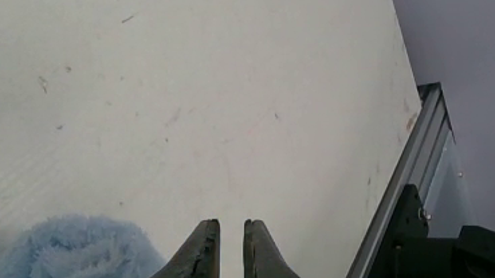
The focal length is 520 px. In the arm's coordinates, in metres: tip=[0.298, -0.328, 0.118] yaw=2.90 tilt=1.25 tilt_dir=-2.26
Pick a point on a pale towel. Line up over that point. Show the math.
Pale towel: at (54, 275)
Where the gripper would land: (23, 226)
Offset right in the picture ≈ -0.007 m, ignoring height (the point only appears right of the landing spot because of the viewpoint)
Offset up in the picture ≈ -0.017 m
Picture right, in the arm's axes = (cos(yaw), sin(yaw)) = (cos(2.90), sin(2.90)) = (-0.971, 0.239)
Picture up, in the arm's axes = (-sin(yaw), cos(yaw)) = (-0.239, -0.971)
Move = offset right × picture right + offset up × picture up = -0.007 × (-0.971, 0.239) + (-0.017) × (-0.239, -0.971) = (0.011, 0.015) m
Goal = tip + move = (0.298, -0.328) + (0.011, 0.015) = (0.309, -0.313) m
Distance to move = √(0.011² + 0.015²) = 0.019 m
Lined up before moving (within 0.02 m)? 0.019 < 0.02, so yes
